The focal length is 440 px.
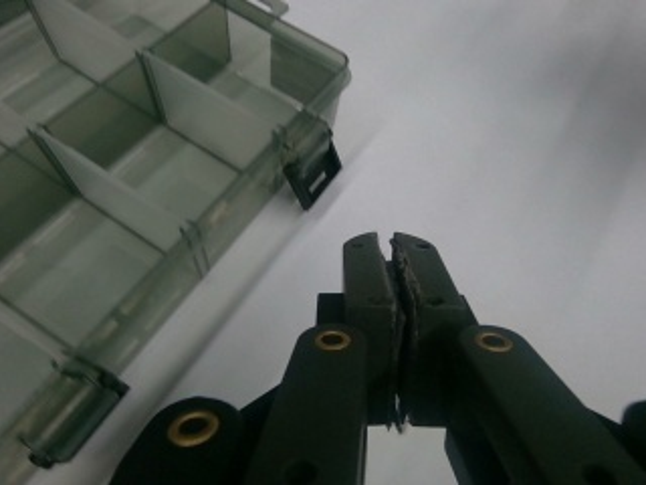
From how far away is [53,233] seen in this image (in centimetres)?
17.5

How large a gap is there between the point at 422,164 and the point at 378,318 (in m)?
0.153

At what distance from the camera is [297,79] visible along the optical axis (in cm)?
20.4

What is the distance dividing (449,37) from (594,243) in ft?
0.481

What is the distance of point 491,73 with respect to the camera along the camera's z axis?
250 mm

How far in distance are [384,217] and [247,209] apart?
6.4 cm

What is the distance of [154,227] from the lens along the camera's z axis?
157mm

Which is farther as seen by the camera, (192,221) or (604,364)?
(604,364)

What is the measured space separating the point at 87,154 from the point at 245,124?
63 mm

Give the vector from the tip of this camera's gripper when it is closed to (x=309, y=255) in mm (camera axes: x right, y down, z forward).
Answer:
(-21, -2, 74)

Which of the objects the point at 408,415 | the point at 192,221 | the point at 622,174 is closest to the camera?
the point at 408,415

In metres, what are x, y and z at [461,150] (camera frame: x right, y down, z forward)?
(0.071, -0.047, 0.221)

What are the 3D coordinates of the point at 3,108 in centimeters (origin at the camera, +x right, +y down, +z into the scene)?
(-10.8, -4.6, 15.4)

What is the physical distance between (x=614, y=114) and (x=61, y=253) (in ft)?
0.964

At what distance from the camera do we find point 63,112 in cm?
15.4

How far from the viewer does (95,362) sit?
0.431ft

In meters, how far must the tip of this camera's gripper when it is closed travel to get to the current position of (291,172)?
0.073

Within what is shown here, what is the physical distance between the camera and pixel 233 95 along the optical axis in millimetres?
217

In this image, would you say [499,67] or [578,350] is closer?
[578,350]

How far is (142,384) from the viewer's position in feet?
0.517

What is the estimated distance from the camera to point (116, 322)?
0.418 feet

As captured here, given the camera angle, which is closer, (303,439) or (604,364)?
(303,439)

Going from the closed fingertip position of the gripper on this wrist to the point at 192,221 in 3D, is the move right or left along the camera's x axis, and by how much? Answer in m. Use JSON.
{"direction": "left", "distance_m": 0.057}

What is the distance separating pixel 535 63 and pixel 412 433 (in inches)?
8.93

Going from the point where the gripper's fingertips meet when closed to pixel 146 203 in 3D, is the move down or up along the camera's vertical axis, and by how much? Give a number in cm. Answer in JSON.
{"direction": "up", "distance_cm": 2.0}

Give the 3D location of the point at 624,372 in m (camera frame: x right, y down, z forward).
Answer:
(0.130, 0.056, 0.180)

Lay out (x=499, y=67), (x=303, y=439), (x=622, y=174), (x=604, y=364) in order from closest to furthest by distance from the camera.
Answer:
(x=303, y=439) → (x=604, y=364) → (x=622, y=174) → (x=499, y=67)
